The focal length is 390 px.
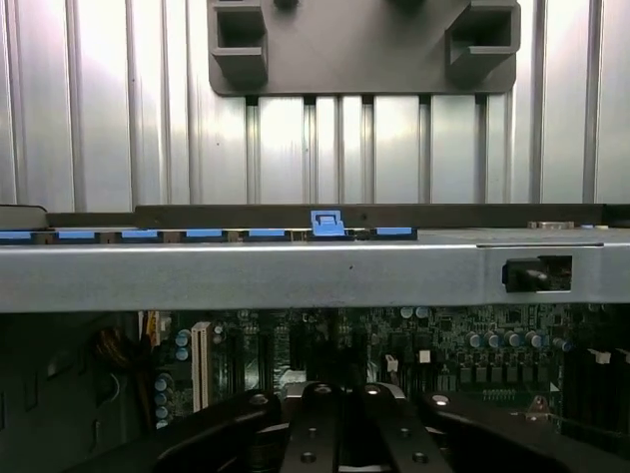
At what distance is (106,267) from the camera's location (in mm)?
104

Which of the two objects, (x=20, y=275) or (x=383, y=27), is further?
(x=383, y=27)

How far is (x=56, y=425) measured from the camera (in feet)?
0.558

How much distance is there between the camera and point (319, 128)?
0.272 meters

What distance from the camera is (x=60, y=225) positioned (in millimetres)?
264

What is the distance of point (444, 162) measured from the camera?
0.902 ft

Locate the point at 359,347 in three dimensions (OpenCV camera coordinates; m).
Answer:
(0.030, 0.073, 0.257)

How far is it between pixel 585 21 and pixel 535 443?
0.309 m

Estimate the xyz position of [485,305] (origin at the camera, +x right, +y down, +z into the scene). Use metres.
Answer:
(0.047, 0.019, 0.108)

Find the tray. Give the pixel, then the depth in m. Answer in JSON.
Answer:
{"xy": [362, 46], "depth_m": 0.265}

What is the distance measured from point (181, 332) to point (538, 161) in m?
0.271

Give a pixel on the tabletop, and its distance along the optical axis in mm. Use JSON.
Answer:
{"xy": [117, 115], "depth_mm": 268}

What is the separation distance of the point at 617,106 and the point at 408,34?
158 millimetres

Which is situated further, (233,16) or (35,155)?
(35,155)

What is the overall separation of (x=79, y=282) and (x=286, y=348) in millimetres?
171

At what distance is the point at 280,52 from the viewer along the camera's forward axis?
0.264 m

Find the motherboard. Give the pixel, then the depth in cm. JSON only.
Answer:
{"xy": [446, 340], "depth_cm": 26.0}

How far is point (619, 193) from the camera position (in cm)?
27.8

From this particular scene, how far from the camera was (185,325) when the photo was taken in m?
0.256

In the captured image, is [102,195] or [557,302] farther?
[102,195]
